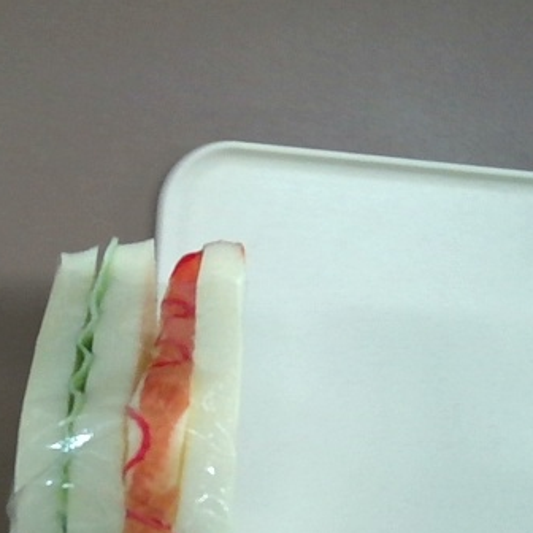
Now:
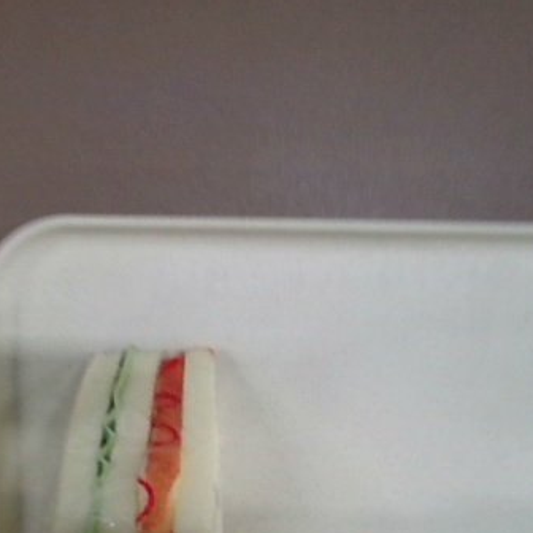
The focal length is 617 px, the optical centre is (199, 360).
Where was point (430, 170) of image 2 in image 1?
[506, 129]
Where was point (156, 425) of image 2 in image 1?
moved
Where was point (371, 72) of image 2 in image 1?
[471, 47]
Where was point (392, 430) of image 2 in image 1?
[452, 325]
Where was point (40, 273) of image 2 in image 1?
[204, 183]
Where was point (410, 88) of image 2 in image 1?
[499, 62]
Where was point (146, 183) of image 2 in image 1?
[291, 120]
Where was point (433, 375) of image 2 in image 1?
[488, 286]
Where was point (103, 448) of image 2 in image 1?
moved
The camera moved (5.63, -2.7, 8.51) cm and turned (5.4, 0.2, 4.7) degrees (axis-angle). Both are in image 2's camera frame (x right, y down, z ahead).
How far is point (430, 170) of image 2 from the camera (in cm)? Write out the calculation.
In image 1: (506, 129)
Lens distortion: small
Corrected for the turn = (506, 129) rotated by (-5.4, -0.2, -4.7) degrees = (477, 170)
Disparity in x = 477 − 430 = 47 px
Pixels from centre = 477 − 199 = 278 px
Depth = (focal length × move right − pixels from centre × move ahead) / disparity = (617 × 5.63 − 278 × 8.51) / 47 = (3473.71 − 2365.78) / 47 = 1107.93 / 47 = 23.6 cm
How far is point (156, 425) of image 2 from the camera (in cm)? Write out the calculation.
In image 1: it moved, so can't triangulate
Depth by eye ≈ 20.3 cm
